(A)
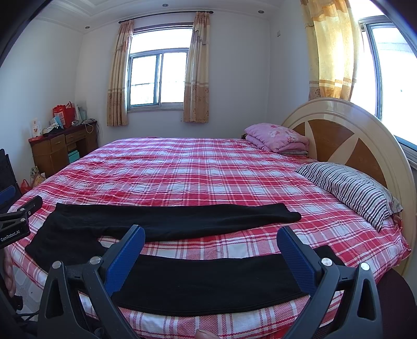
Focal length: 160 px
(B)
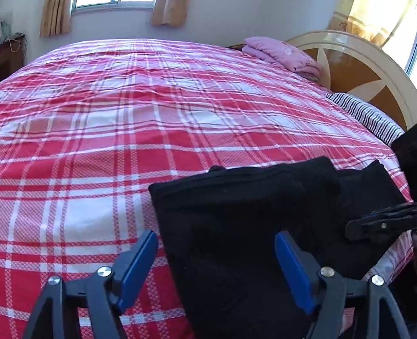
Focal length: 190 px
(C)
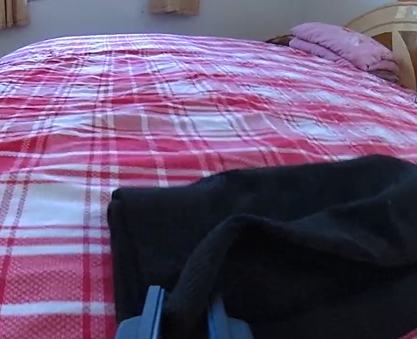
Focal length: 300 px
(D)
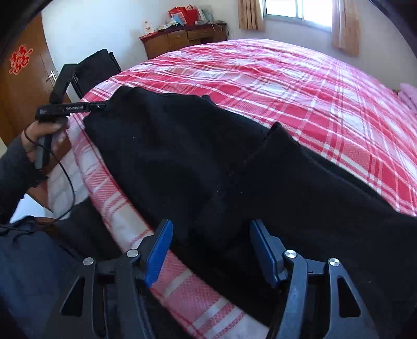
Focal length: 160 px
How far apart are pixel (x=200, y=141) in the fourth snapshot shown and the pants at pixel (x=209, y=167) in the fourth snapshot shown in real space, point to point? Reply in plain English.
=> It comes to 36 mm.
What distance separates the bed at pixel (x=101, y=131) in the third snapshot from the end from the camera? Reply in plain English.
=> I'd say 211 mm.
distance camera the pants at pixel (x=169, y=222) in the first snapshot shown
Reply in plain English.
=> Roughly 434 mm from the viewpoint.
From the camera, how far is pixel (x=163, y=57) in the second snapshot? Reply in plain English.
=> About 590 mm.
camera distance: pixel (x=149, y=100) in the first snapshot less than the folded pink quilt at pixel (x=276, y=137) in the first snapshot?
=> No
